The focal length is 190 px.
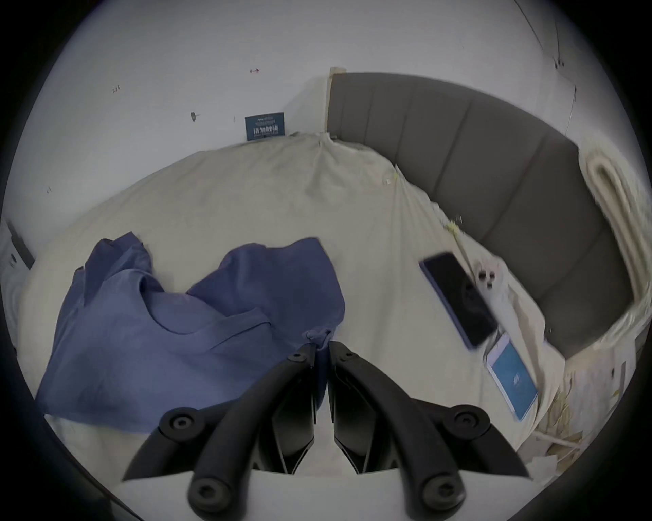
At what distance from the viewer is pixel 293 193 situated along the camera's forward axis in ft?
1.245

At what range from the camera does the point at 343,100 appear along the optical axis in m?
0.556

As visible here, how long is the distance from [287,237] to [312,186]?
160mm

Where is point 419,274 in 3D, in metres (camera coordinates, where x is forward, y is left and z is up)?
(0.270, -0.141, -0.021)

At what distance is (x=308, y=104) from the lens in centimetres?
70.6

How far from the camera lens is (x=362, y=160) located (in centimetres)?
47.5

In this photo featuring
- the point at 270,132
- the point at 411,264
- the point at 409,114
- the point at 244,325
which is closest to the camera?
the point at 244,325

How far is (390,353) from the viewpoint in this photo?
0.657 ft

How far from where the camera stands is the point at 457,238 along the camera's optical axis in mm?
306

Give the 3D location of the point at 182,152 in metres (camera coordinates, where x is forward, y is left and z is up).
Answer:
(0.600, 0.631, 0.477)

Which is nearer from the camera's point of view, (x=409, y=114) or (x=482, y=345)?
(x=482, y=345)

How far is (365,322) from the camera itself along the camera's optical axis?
0.223 metres

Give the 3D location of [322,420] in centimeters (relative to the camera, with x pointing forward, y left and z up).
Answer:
(15.3, 0.4, -16.4)

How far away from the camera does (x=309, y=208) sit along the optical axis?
34.8 centimetres

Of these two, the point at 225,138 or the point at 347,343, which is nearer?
the point at 347,343

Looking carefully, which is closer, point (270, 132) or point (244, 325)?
point (244, 325)

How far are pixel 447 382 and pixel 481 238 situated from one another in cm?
27.2

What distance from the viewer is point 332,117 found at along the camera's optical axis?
65.5cm

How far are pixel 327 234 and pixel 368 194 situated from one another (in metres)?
0.152

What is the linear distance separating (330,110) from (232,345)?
2.878 feet

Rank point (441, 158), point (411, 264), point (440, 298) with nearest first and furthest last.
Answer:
point (440, 298) → point (411, 264) → point (441, 158)

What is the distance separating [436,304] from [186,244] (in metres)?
0.416

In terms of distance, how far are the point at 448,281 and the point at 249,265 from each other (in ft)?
0.964
